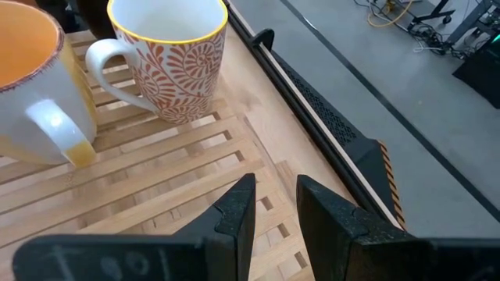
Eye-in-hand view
If the image were mirrored left-to-right, which side would the patterned mug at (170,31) be on relative to the white handle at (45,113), left or right?
Answer: Left
Suppose the patterned mug stays put and the white handle is blown away from it. Would the white handle drift to the right in the photo?
Answer: No
